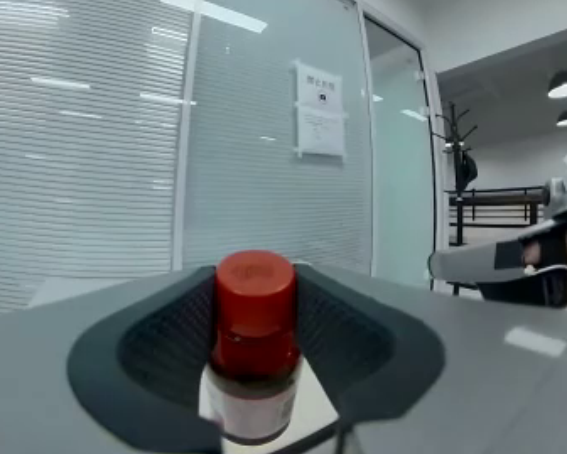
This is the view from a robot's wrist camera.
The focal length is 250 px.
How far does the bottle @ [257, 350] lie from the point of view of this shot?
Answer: 109 mm.
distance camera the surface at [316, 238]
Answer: 1265 mm.
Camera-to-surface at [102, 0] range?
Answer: 543 mm.
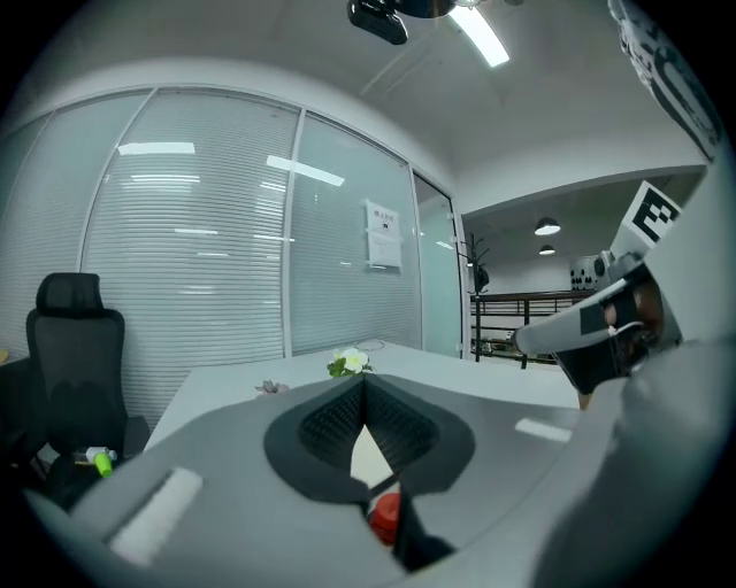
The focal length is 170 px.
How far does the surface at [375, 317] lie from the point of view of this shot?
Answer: 1138 mm.
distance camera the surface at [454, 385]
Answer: 468 mm.
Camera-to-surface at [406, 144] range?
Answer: 1549 mm.
